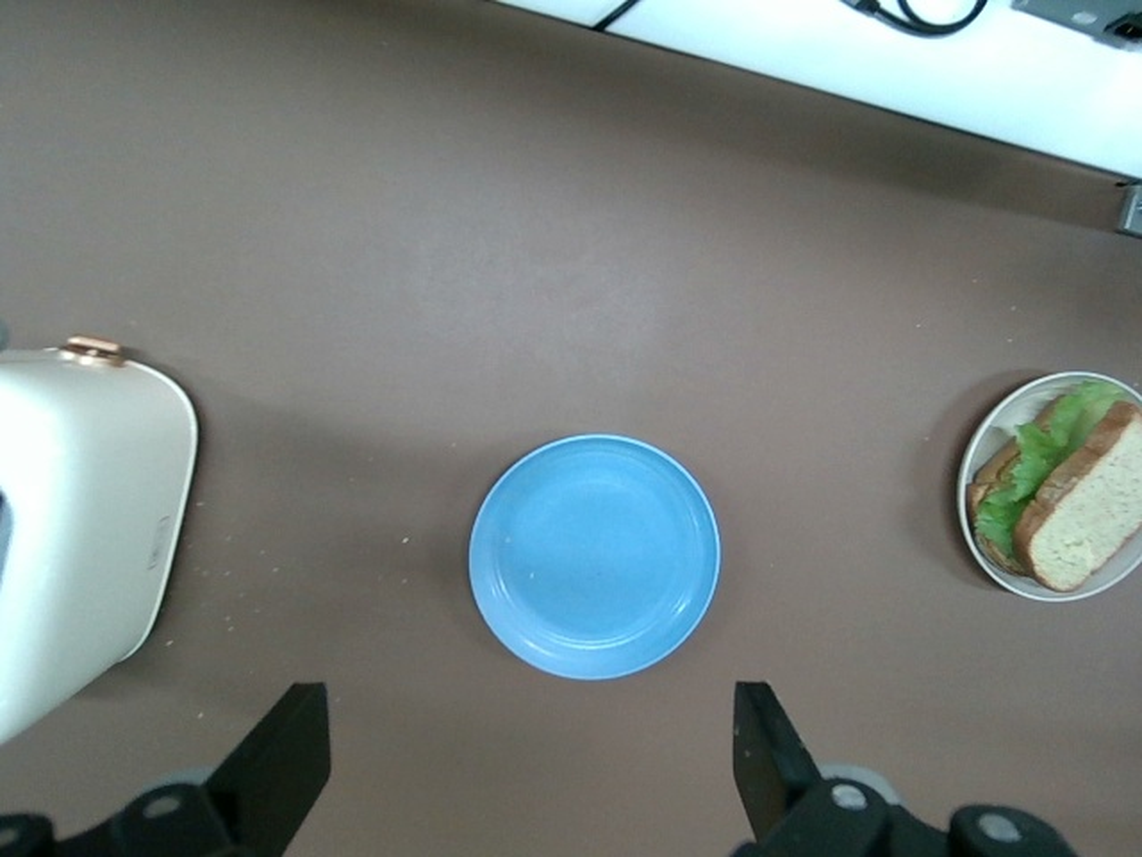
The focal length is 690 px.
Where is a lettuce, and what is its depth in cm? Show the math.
Pixel: (1044, 447)
Edge pixels: (983, 537), (1092, 381)
Size in pixels = sqrt((1092 - 983)^2 + (537 - 381)^2) = 190 px
Real size: about 16.2 cm
Distance = focal length * real size / size in pixels = 690 * 16.2 / 190 = 58.8 cm
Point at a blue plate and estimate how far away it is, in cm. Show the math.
Pixel: (596, 549)
Edge pixels: (470, 557), (719, 557)
Size in pixels = 719 - 470 = 249 px
Real size: about 20.0 cm
Distance = focal length * real size / size in pixels = 690 * 20.0 / 249 = 55.4 cm
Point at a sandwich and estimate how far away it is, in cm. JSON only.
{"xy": [1057, 499], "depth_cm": 54.0}
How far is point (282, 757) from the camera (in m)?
0.13
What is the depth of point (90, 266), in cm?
49.9
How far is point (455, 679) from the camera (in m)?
0.56
